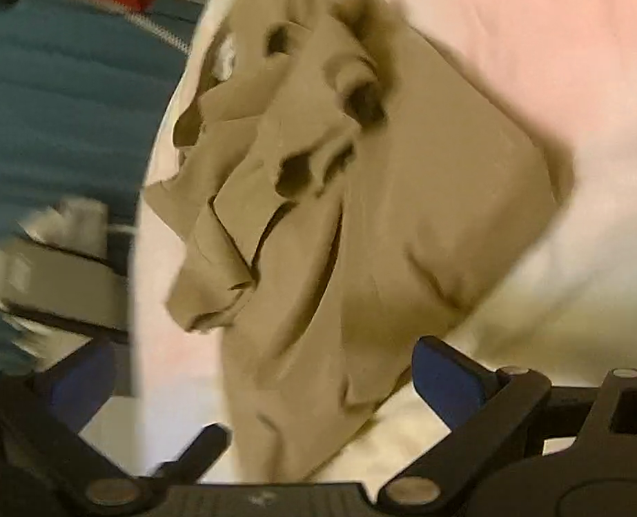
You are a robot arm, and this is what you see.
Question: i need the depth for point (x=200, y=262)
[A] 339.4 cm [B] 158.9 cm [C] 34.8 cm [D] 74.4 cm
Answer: C

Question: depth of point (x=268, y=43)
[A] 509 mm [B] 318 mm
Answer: B

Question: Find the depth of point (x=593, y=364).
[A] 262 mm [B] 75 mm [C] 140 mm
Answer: C

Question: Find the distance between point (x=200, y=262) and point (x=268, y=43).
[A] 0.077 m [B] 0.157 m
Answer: B

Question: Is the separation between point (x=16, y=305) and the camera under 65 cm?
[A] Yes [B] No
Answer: B

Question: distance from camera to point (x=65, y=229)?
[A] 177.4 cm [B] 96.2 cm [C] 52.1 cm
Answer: A

